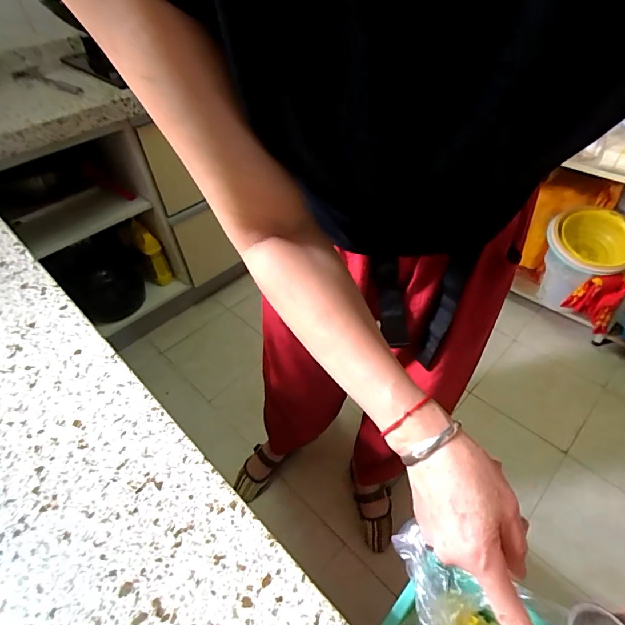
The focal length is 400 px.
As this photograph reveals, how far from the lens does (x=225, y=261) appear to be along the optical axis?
1583mm

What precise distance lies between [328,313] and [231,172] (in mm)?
125

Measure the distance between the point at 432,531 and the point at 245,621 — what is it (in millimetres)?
140

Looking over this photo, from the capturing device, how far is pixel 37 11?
1.353 metres

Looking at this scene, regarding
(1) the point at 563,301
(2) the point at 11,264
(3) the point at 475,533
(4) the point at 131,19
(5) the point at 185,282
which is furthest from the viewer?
(5) the point at 185,282

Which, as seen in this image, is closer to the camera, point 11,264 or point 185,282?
point 11,264

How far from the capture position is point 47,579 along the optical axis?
11.24 inches

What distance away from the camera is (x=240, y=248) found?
13.32 inches

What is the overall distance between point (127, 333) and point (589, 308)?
1486 mm

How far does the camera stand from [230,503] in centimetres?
31.3

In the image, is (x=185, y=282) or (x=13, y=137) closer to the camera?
(x=13, y=137)

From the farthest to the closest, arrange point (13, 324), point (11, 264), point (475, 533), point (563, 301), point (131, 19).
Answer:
point (563, 301) → point (11, 264) → point (13, 324) → point (475, 533) → point (131, 19)

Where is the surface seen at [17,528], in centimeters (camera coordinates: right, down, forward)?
(-22.7, 16.7, 31.1)

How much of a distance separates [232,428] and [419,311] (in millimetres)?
958

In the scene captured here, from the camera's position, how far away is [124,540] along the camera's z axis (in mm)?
300

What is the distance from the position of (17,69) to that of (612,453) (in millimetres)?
2139

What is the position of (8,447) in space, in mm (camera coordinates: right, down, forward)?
(-271, 121, 361)

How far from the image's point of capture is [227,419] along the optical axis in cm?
130.5

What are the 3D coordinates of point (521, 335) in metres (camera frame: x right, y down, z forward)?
(0.744, 0.080, 1.382)

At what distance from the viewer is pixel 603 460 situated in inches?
42.08

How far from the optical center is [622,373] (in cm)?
124.5

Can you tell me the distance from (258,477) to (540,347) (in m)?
1.039

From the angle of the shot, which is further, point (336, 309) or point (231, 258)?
point (231, 258)
